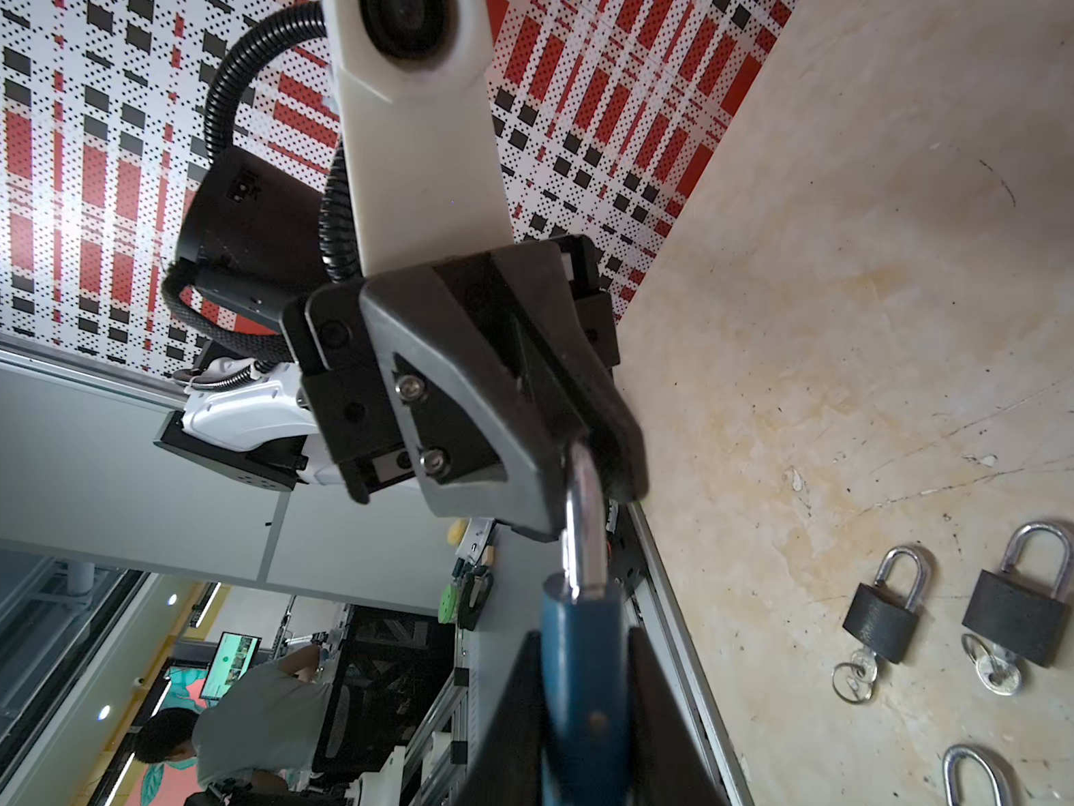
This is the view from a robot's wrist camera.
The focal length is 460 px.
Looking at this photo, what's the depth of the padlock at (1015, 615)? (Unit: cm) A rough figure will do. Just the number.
21
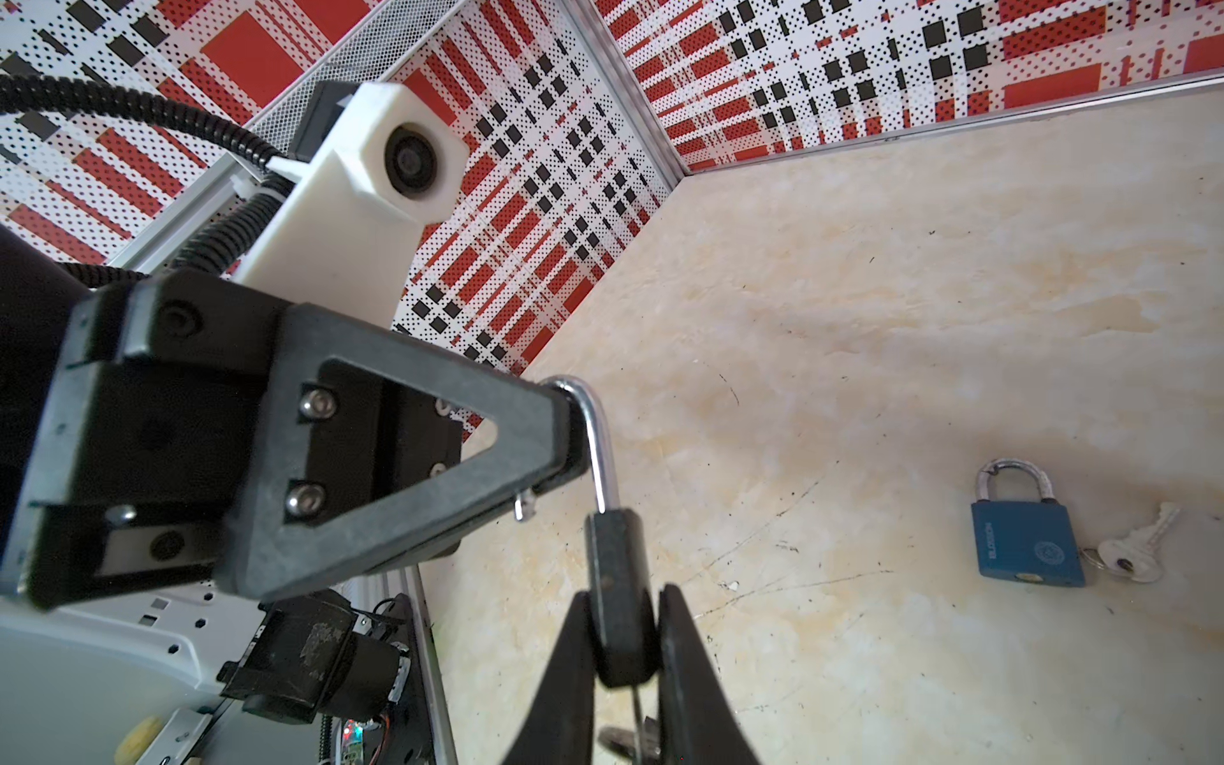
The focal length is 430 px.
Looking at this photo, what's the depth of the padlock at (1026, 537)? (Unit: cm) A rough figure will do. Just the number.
21
